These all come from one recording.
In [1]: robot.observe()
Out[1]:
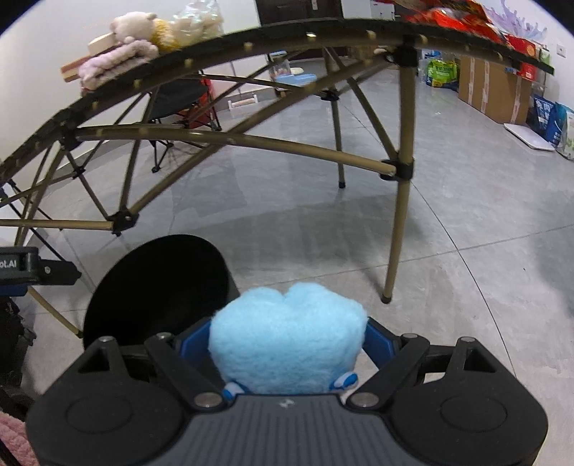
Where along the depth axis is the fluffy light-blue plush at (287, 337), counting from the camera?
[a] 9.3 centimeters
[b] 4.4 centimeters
a
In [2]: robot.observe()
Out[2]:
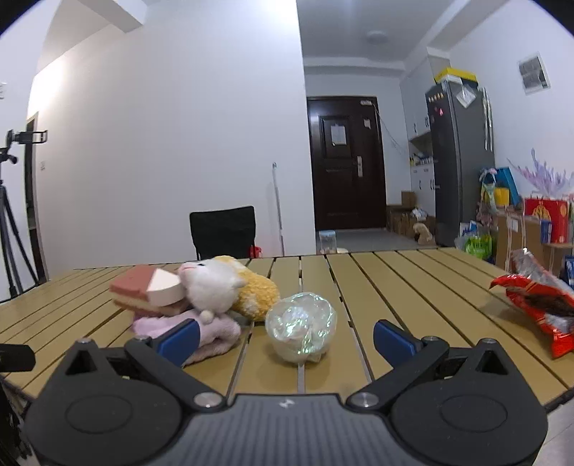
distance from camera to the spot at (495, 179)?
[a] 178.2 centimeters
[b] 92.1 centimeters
a
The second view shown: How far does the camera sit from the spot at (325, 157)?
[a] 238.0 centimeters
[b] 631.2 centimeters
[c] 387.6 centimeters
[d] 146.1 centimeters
c
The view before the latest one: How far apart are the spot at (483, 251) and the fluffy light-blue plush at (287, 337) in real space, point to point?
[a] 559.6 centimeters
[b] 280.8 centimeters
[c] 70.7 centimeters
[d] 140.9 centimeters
c
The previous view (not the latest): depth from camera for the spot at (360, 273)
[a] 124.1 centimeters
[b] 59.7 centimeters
b
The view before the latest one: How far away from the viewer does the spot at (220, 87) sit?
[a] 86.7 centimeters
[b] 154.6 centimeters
b
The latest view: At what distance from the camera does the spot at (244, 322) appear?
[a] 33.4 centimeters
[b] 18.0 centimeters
a
